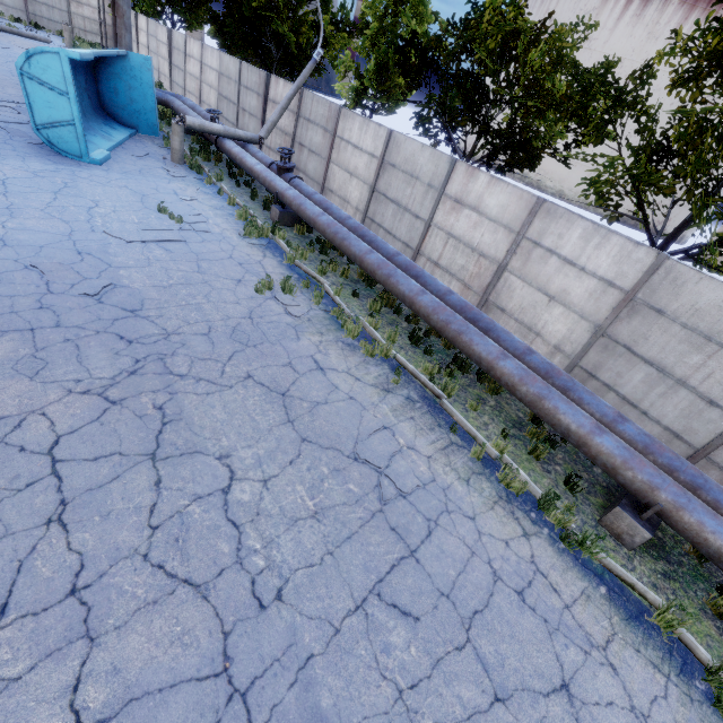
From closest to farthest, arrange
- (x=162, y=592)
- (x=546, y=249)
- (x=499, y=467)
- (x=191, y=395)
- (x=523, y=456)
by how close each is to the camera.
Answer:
(x=162, y=592)
(x=191, y=395)
(x=499, y=467)
(x=523, y=456)
(x=546, y=249)

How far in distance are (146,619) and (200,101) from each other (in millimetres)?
27776

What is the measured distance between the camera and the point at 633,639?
472 cm

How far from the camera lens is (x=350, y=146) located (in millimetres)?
13242

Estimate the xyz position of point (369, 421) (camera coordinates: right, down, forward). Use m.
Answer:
(0.15, 1.05, 6.31)

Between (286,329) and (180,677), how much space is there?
576 cm

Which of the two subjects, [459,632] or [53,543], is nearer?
[53,543]

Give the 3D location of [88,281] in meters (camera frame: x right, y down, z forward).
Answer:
(-5.25, -1.53, 6.96)

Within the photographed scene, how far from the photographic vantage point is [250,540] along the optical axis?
4.23 meters

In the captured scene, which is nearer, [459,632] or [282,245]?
[459,632]

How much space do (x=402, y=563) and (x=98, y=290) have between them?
7.00 meters

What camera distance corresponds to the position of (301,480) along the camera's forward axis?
16.5 feet

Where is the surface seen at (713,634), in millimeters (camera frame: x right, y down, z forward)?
(5019, 3891, 5156)

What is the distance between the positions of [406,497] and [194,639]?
303 cm

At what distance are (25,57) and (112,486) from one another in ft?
41.9

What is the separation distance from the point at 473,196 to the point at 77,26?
44769 millimetres

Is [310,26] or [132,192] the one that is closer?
[132,192]

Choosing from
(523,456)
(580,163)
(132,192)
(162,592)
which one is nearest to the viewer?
(162,592)

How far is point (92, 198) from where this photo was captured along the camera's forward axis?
31.9ft

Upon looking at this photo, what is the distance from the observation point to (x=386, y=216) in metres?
12.6

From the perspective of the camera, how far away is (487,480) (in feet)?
20.1

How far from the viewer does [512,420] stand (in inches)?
303

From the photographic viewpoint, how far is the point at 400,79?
18.0 meters
